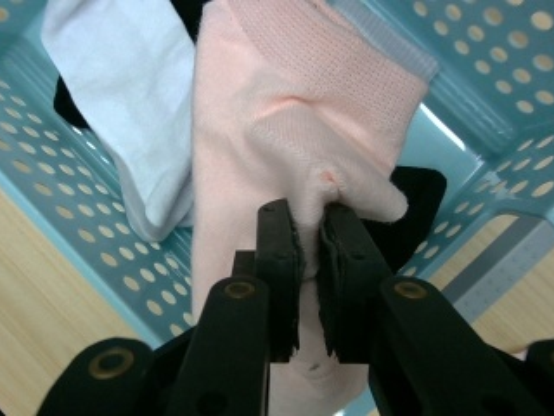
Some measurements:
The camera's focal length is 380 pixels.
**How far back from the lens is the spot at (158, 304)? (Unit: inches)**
6.7 in

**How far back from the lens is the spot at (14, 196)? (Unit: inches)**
6.1 in

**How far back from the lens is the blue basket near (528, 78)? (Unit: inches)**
7.0 in

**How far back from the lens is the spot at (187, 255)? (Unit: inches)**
9.0 in

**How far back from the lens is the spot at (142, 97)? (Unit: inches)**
8.4 in

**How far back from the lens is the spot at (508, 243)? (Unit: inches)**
5.6 in

